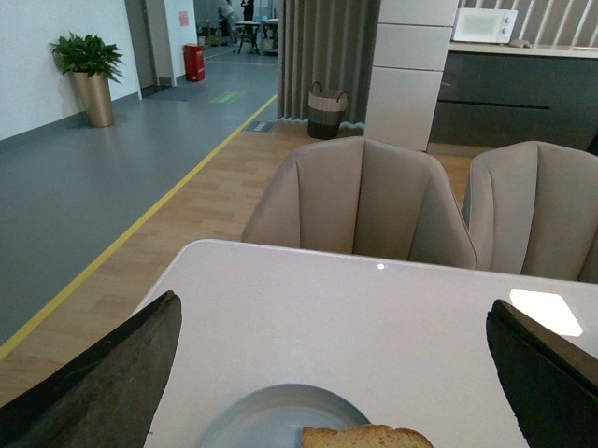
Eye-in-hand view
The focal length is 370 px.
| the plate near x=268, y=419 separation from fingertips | 39.1 cm |
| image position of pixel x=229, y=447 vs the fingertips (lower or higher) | lower |
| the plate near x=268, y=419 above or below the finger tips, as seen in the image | below |
